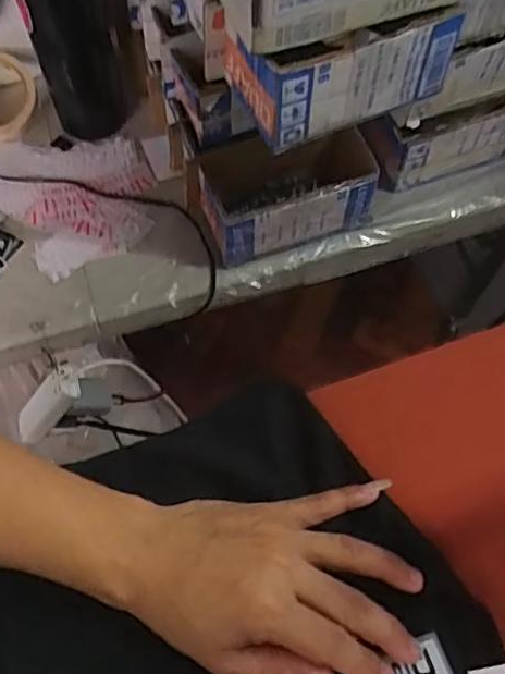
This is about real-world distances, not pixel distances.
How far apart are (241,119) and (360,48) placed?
0.170m

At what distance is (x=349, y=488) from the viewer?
1.260 ft

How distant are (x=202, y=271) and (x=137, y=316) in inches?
3.12

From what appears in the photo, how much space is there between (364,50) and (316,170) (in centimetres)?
22.9

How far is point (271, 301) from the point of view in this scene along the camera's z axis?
1459mm

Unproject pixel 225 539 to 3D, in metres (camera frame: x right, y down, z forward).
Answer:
(-0.015, 0.109, 0.337)

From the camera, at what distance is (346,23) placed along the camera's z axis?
1.341 ft

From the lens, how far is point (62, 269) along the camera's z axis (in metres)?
0.629

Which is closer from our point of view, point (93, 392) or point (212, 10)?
point (212, 10)

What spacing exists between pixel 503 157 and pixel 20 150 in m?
0.531

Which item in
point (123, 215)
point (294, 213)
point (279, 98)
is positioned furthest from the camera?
point (123, 215)

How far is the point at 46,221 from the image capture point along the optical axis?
66.4cm

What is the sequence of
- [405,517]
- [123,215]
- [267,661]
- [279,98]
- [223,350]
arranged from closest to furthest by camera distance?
[267,661] < [405,517] < [279,98] < [123,215] < [223,350]

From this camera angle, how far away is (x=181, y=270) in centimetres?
62.5

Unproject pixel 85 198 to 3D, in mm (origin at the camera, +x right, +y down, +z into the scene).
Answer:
(-182, -150, 671)

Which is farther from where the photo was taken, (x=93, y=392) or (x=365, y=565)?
(x=93, y=392)

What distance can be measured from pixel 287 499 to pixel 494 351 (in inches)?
7.05

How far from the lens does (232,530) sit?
13.56 inches

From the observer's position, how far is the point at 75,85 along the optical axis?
2.320 feet

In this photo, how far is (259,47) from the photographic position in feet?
1.325

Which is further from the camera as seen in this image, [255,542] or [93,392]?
[93,392]

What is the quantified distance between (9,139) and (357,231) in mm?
409

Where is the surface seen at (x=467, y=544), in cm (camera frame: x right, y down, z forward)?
(12.7, 12.4, 38.2)
